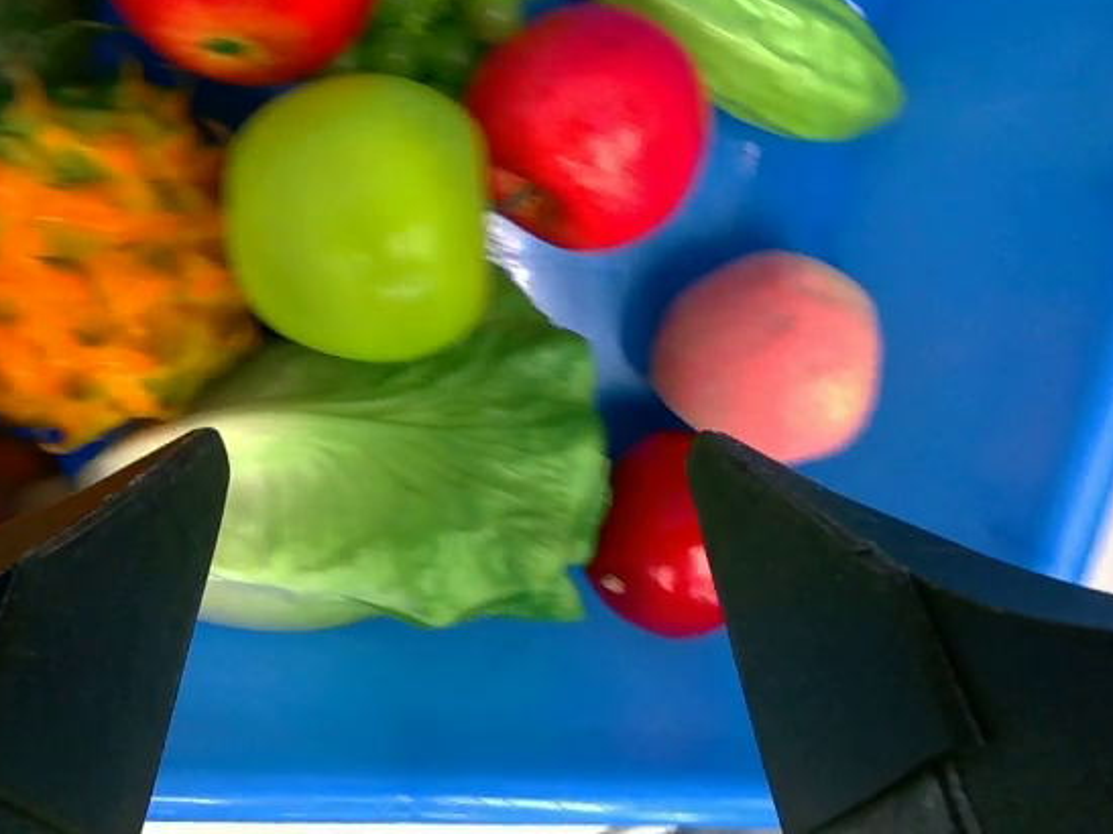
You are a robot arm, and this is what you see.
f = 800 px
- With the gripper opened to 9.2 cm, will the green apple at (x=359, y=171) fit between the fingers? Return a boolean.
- true
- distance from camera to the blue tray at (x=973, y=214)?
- about 26.9 cm
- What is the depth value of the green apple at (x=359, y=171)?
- about 19.8 cm
